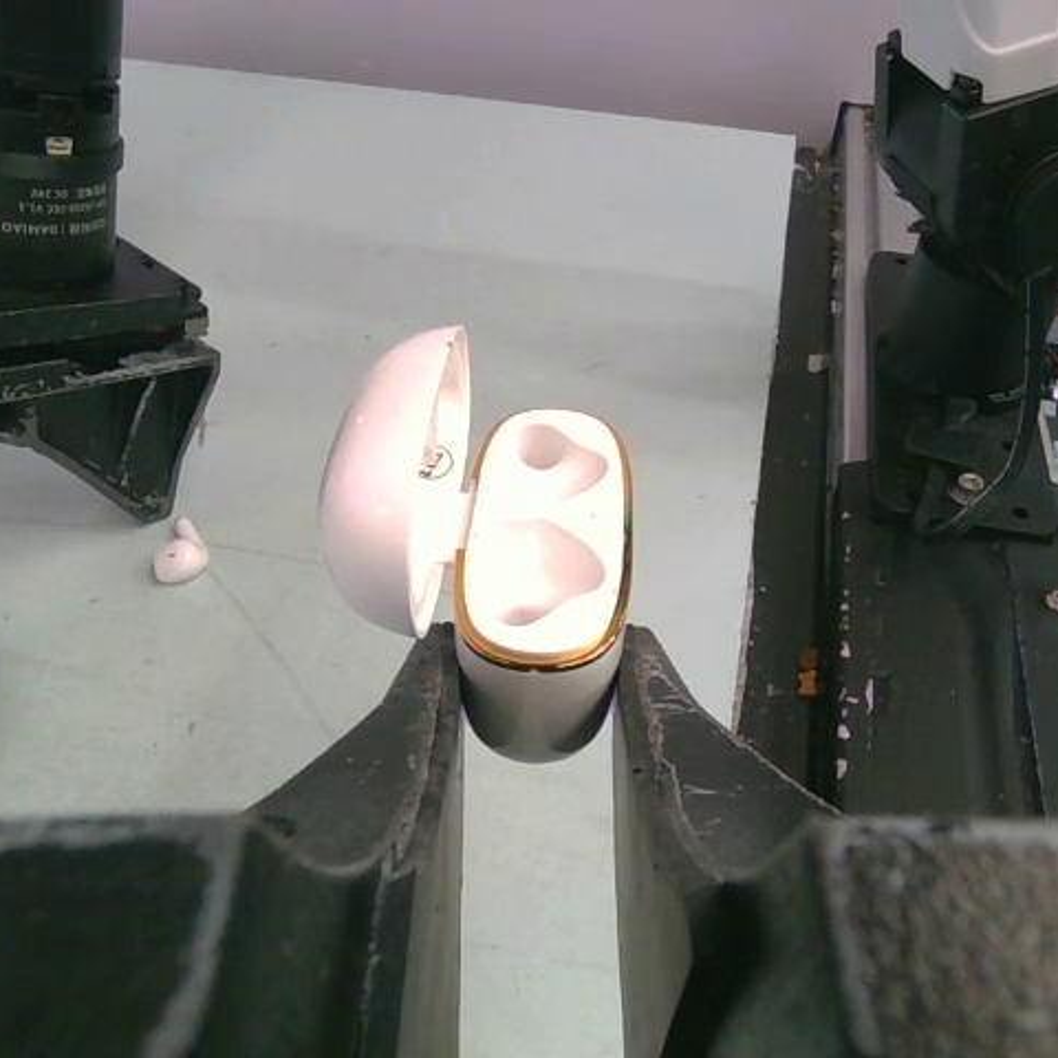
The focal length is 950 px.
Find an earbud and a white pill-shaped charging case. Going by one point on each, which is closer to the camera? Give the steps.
Earbud: at (181, 560), depth ≈ 33.8 cm
White pill-shaped charging case: at (525, 523), depth ≈ 12.4 cm
Depths: 12.4 < 33.8
Closer to the camera: white pill-shaped charging case
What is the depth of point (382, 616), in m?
0.115
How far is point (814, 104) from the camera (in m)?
0.653
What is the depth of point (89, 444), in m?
0.311
